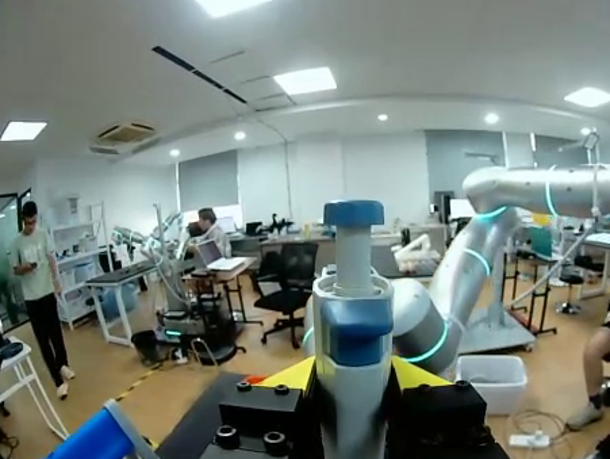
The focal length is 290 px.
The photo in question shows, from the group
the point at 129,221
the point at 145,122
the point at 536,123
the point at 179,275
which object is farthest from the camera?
the point at 129,221

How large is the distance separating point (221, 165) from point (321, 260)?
10.309 feet

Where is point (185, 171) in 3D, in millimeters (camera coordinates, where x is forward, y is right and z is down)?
(5938, -2671, -1308)

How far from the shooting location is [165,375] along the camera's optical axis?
6.751 ft

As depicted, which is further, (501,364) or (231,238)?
(231,238)

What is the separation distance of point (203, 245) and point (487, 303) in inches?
122.85

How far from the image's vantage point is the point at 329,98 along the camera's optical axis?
3.58 metres

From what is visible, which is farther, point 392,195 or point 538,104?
point 392,195

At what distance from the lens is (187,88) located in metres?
2.65

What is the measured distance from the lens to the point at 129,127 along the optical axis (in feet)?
10.68

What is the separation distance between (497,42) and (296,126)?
10.910ft

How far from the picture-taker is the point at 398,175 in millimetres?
5045

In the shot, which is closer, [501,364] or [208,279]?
[501,364]

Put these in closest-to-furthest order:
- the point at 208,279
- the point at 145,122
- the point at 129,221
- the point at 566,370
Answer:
the point at 566,370 → the point at 208,279 → the point at 145,122 → the point at 129,221

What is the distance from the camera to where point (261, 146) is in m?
5.51

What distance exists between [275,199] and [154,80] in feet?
11.66

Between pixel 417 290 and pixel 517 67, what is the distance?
10.485 ft

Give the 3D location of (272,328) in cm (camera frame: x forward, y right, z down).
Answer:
(278.4, -34.8, 98.8)

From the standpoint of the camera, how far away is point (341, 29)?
6.238 feet

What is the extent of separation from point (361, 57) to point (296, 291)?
7.887 feet

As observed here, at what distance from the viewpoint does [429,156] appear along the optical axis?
16.104 feet

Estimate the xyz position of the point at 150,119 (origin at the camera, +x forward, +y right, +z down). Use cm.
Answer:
(323.5, -209.0, -146.3)

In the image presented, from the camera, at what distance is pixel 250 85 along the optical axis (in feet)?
9.62
